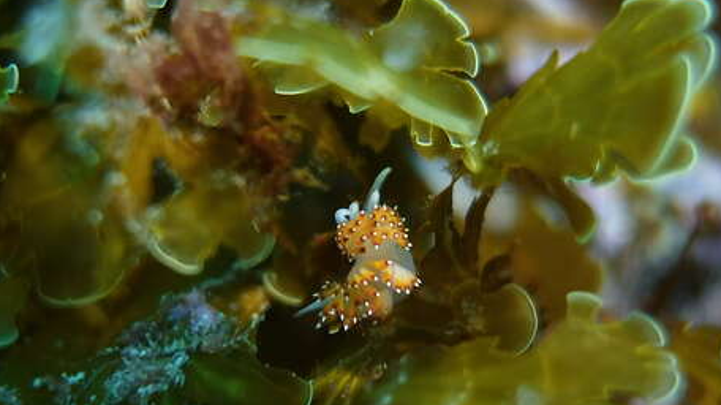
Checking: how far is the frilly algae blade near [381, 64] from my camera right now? 8.8 cm
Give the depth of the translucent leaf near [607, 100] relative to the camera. 8.3 cm
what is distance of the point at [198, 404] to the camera 9.2 cm
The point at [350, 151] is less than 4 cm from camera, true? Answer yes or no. No
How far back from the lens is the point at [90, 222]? 9.5 cm
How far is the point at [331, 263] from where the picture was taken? 9.5 cm
